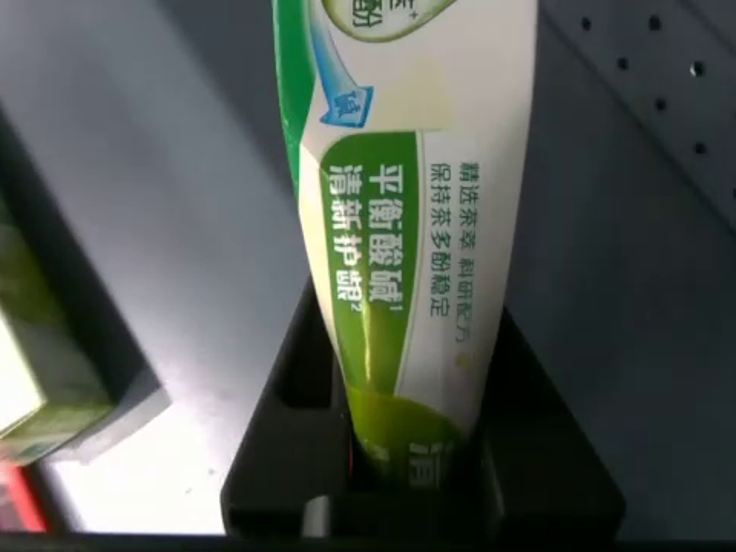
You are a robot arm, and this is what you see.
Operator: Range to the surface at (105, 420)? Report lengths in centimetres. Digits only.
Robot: 19.1
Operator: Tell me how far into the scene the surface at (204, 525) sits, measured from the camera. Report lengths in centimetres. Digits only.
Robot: 18.3
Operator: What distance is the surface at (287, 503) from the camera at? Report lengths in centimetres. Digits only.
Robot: 7.0
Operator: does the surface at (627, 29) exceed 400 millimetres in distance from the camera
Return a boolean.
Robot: false
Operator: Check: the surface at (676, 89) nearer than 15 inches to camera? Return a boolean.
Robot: true
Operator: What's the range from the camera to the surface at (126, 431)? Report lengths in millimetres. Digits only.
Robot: 191
